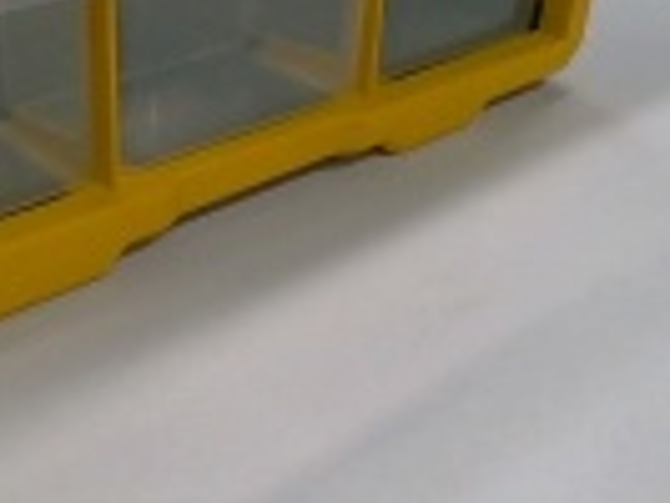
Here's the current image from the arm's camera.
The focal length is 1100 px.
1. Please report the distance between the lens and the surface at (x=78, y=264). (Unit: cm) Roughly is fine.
It's 33 cm away.
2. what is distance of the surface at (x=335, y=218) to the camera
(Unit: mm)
Roughly 391 mm.
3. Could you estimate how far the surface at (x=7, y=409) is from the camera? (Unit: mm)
That's 284 mm.
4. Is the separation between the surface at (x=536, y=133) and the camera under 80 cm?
Yes.
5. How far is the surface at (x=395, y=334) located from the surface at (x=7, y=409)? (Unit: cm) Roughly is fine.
My estimate is 12 cm.
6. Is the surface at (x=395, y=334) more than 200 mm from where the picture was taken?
Yes.
